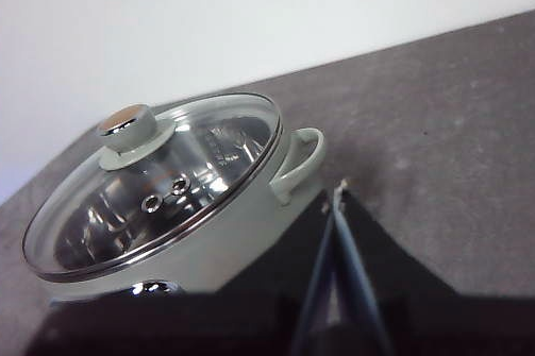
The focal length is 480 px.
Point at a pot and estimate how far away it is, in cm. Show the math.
Location: (97, 230)
Opposite edges: (44, 202), (323, 187)
Size in the image = √((323 - 44)² + (202 - 187)²) = 279 px
True size ≈ 27.0 cm
Distance from the camera = focal length × true size / size in the image = 480 × 27.0 / 279 = 46.5 cm
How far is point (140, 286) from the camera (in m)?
0.326
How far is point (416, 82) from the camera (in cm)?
68.3
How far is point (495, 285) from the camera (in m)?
0.362
